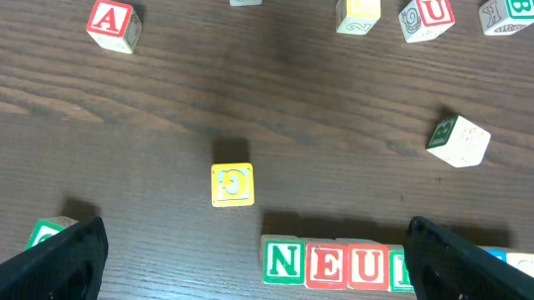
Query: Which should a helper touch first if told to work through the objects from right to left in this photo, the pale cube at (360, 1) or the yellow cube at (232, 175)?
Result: The pale cube
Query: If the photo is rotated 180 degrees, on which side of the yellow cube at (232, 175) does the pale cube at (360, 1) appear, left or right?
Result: Left
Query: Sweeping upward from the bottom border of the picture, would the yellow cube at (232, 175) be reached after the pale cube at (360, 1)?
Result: No
